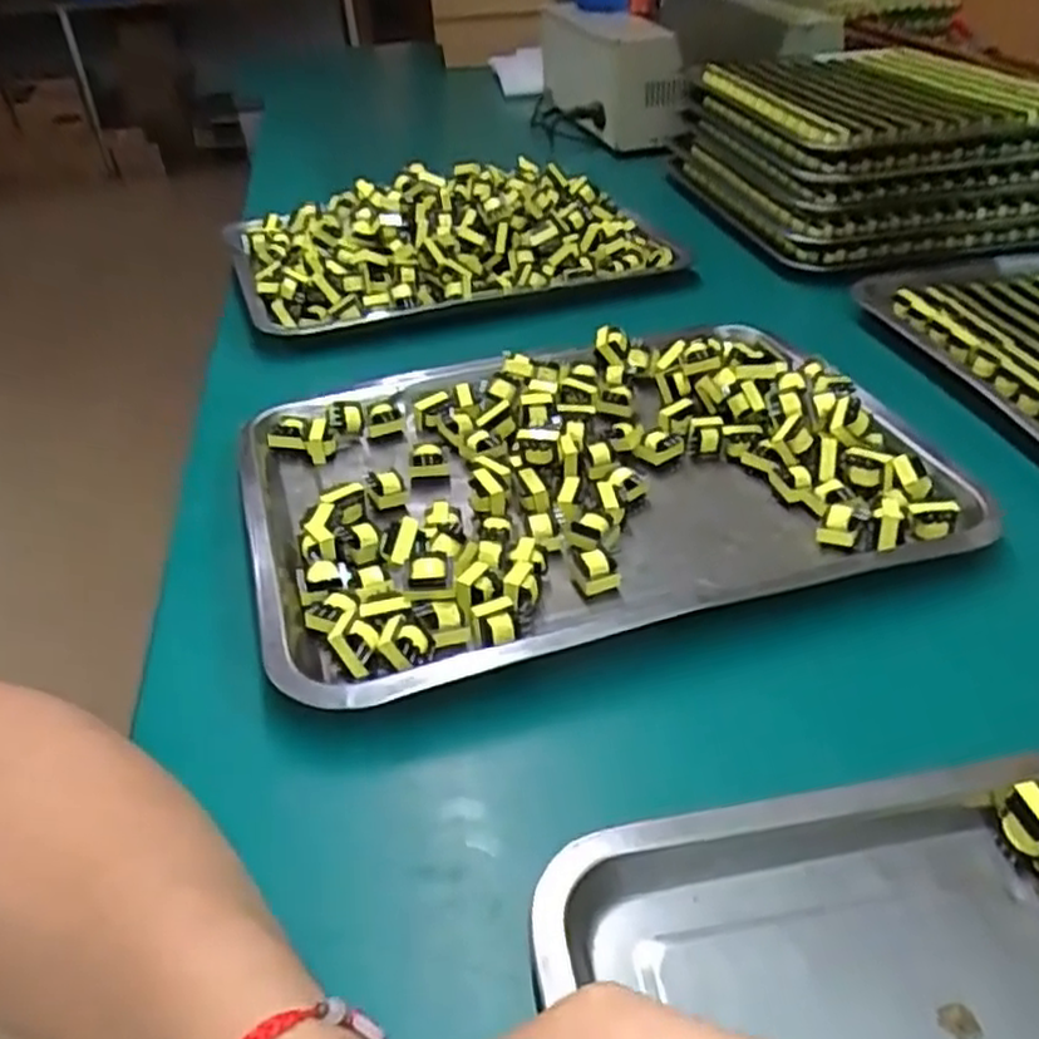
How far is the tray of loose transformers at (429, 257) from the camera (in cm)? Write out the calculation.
Opposite edges: (251, 319), (675, 246)
Actual size ~ 39.3 cm
Apparent size = sqrt((675 - 251)**2 + (319 - 246)**2) = 430 px
Focal length ~ 870 px
Distance = focal length * actual size / apparent size = 870 * 39.3 / 430 = 79.5 cm
